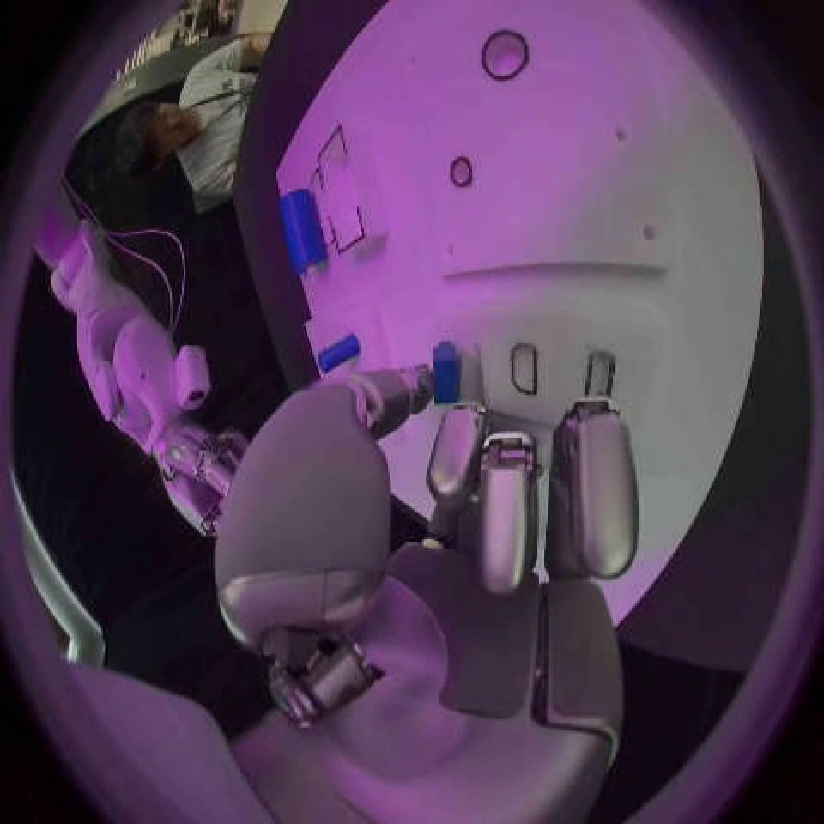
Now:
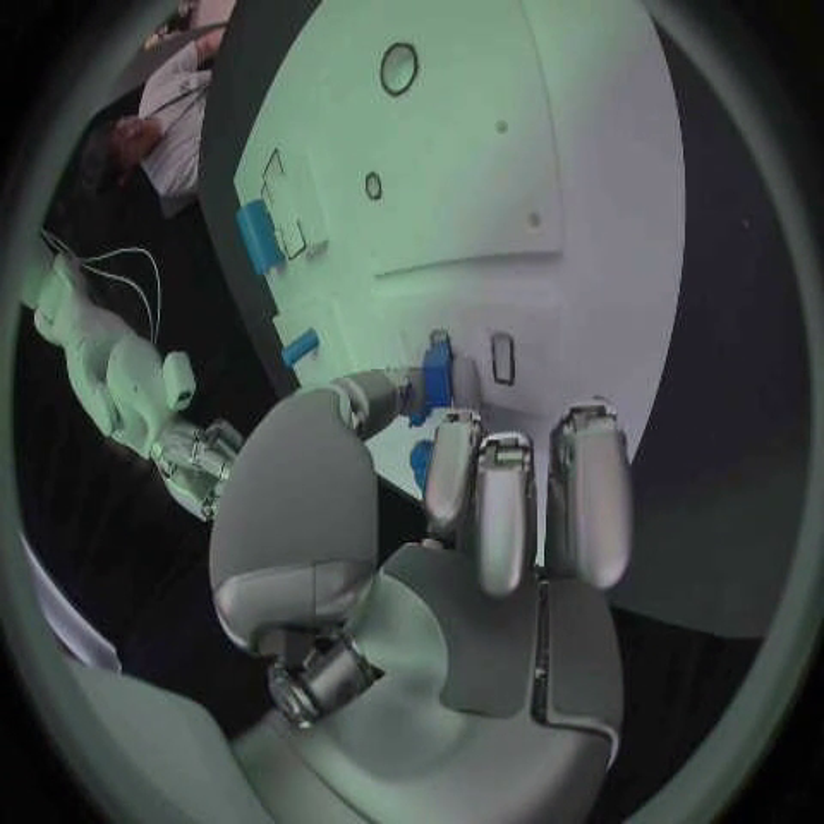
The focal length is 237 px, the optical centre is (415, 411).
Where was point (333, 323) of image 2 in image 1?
[380, 331]
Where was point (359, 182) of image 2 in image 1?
[443, 168]
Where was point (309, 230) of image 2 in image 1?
[370, 220]
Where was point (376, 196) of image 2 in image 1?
[464, 183]
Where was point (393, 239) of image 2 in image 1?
[479, 234]
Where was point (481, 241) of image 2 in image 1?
[588, 247]
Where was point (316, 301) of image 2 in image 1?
[362, 304]
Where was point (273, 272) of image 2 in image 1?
[312, 270]
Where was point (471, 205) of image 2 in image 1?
[579, 206]
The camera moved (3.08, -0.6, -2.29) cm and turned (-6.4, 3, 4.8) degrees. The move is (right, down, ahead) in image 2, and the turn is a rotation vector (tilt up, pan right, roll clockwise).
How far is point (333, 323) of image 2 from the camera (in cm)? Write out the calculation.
Match in image 1: (380, 331)
Lens distortion: too large to triangulate
Depth by eye ≈ 19.8 cm
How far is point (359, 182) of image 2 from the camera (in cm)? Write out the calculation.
Match in image 1: (443, 168)
Lens distortion: too large to triangulate
Depth by eye ≈ 10.6 cm
